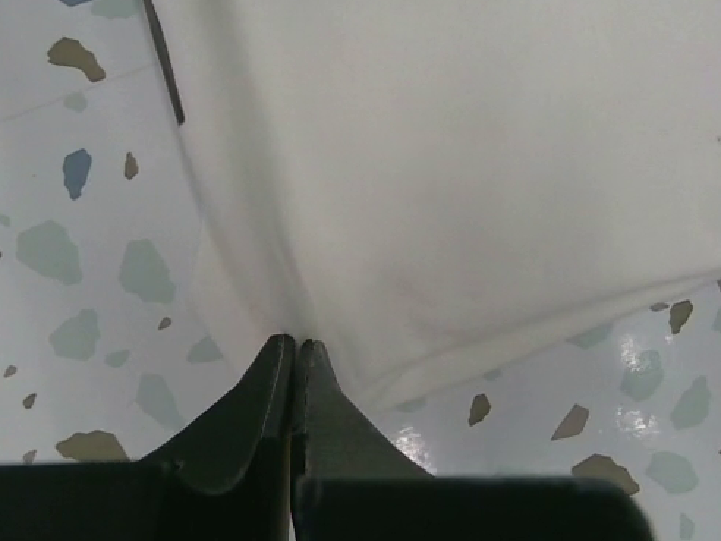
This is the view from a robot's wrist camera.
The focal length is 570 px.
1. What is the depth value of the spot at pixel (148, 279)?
17.7 cm
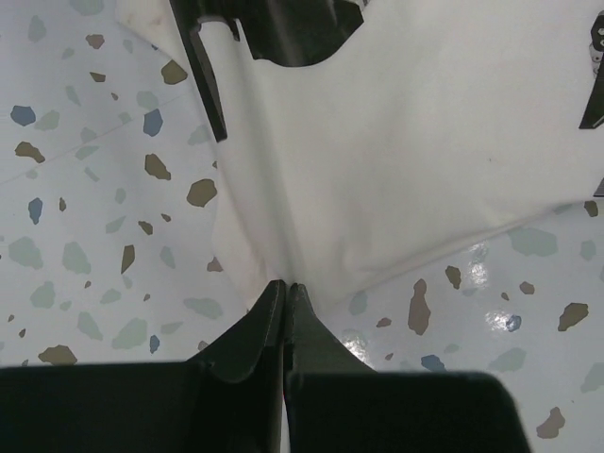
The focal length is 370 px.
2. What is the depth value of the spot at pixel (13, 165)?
22.0 cm
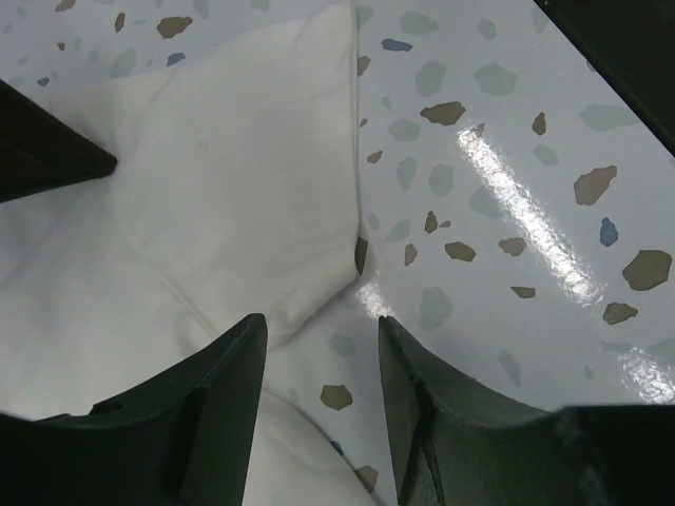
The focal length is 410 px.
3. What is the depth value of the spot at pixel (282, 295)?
21.2 cm
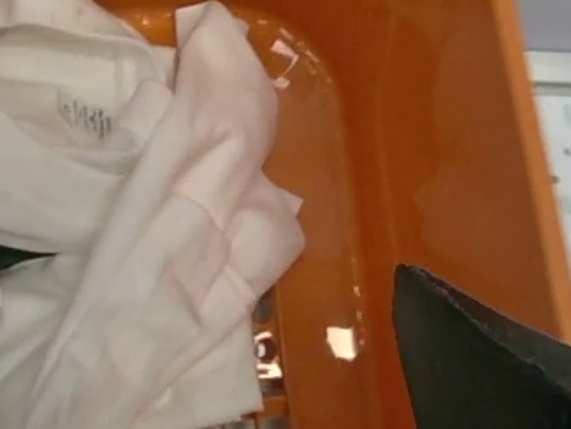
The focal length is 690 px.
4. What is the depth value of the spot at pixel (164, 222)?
27.4 cm
